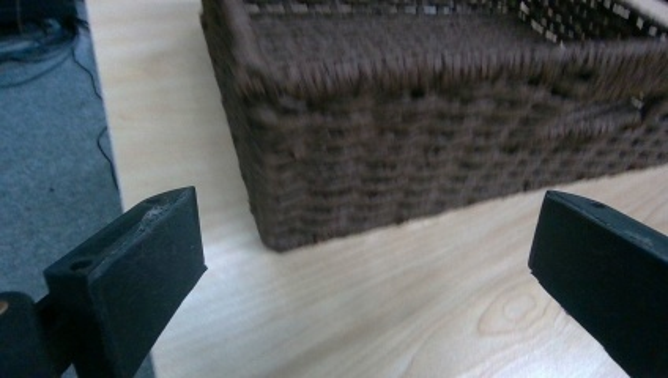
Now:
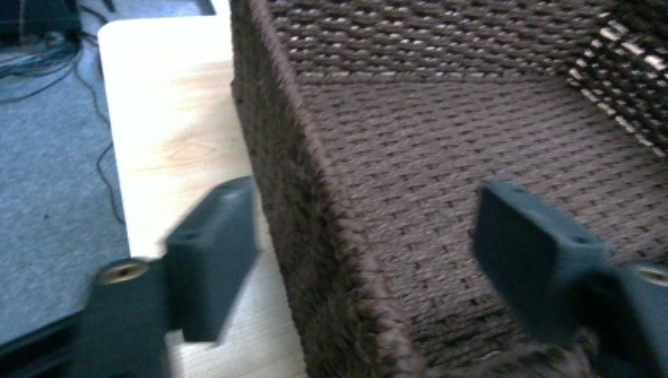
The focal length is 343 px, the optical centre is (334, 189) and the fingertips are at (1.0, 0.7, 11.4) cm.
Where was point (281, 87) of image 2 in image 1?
out of view
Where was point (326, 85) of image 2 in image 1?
[287, 18]
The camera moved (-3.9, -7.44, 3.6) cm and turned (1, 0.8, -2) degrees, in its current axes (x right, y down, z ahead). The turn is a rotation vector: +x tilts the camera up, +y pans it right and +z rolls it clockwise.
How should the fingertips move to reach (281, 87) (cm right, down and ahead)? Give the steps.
Match in image 1: out of view, so can't triangulate
Depth by eye ≈ 14.0 cm
Right of the camera = (x − centre x) × depth ÷ focal length = (281 − 334) × 14.0 ÷ 343 = -2.2 cm
Down from the camera = (y − centre y) × depth ÷ focal length = (87 − 189) × 14.0 ÷ 343 = -4.2 cm
From the fingertips = (right, down, depth) − fingertips = (-2.2, -4.2, 14.0) − (1.0, 0.7, 11.4) = (-3.2, -4.9, 2.6) cm
If I closed now, would that point be between the fingertips? no
